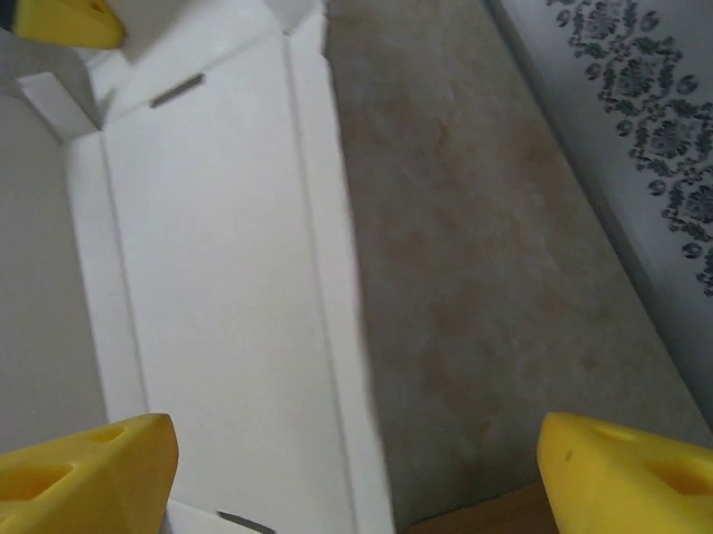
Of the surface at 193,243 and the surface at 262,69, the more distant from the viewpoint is the surface at 193,243.
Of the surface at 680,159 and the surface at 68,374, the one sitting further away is the surface at 680,159.
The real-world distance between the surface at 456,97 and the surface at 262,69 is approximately 0.28 metres.
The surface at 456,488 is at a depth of 0.29 metres.
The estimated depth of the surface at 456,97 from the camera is 0.39 metres.
